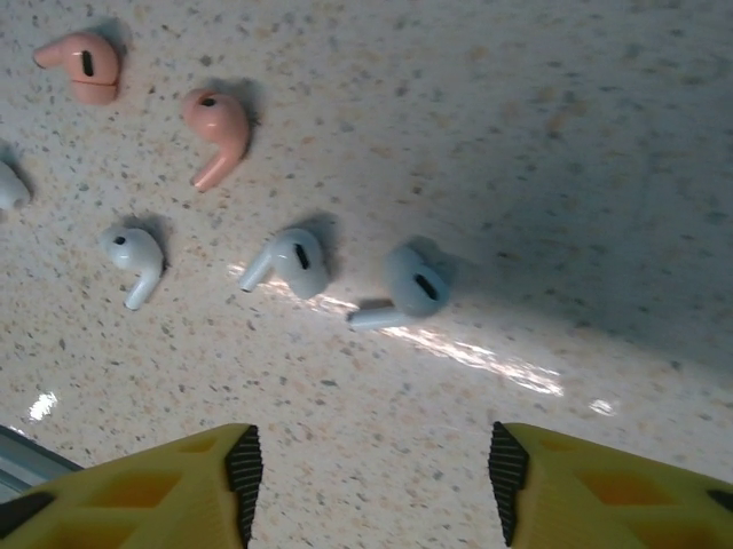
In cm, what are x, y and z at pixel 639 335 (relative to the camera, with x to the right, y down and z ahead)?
(7.3, 1.5, 11.9)

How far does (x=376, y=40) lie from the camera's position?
0.120 metres

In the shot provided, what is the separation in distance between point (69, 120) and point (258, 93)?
0.077 metres

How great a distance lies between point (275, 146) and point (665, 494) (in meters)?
0.124

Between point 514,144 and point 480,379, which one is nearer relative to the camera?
point 514,144

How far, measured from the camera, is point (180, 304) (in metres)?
0.165

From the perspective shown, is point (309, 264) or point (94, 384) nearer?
point (309, 264)

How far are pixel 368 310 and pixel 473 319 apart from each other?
0.032 meters

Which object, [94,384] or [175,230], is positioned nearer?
[175,230]

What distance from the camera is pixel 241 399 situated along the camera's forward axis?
16.8cm

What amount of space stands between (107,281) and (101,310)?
0.045 feet

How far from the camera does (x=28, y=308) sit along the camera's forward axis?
19.2 cm

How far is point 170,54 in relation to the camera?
5.48 inches

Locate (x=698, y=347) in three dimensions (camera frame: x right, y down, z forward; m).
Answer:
(0.086, 0.018, 0.116)

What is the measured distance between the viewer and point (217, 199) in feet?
0.486

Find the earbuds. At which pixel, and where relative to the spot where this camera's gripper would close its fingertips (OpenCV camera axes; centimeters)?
[410, 286], offset (1.0, -3.3, 2.9)

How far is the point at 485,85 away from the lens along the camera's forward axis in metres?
0.115

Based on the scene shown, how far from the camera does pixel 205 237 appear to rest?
15.4cm
